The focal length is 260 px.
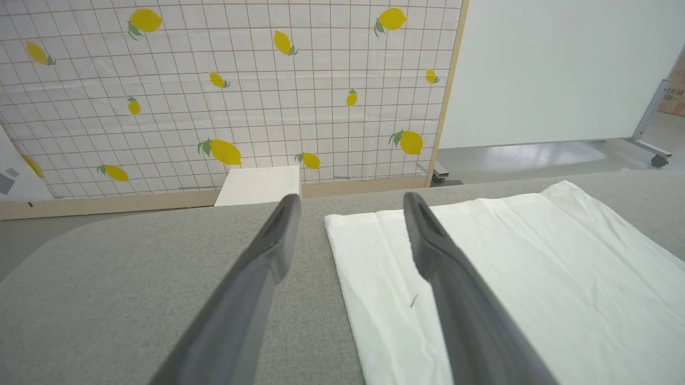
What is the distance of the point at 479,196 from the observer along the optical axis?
0.356 m

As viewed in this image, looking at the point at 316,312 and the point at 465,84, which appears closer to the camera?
the point at 316,312

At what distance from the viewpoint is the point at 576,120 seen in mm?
1079

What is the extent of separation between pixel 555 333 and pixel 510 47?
98.3 centimetres

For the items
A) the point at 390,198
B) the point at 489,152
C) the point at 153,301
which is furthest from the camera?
the point at 489,152

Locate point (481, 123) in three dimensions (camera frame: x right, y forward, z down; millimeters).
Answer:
(549, 1024, -236)

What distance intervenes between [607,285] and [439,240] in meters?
0.274

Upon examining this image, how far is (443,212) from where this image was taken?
0.322m

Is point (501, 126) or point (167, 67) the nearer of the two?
point (167, 67)

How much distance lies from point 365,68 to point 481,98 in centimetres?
53.2

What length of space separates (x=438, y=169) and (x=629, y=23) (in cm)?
87.6

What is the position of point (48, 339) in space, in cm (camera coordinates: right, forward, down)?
(-23.7, 19.9, 12.7)

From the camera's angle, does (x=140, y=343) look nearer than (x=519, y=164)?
Yes

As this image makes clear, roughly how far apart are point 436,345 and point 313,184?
0.711 m

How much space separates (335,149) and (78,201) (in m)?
0.813

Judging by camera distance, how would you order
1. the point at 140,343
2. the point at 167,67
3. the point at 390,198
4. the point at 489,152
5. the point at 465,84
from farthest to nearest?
the point at 489,152 > the point at 465,84 > the point at 167,67 > the point at 390,198 > the point at 140,343

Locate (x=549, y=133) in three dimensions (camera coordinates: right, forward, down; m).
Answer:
(0.889, 1.099, -0.214)

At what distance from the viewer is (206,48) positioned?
0.621 meters

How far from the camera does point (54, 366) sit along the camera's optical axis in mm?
182

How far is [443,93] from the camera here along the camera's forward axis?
29.70 inches

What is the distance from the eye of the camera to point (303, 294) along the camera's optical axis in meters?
0.231

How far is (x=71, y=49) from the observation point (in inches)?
22.74

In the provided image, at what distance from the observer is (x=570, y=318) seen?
0.206 m
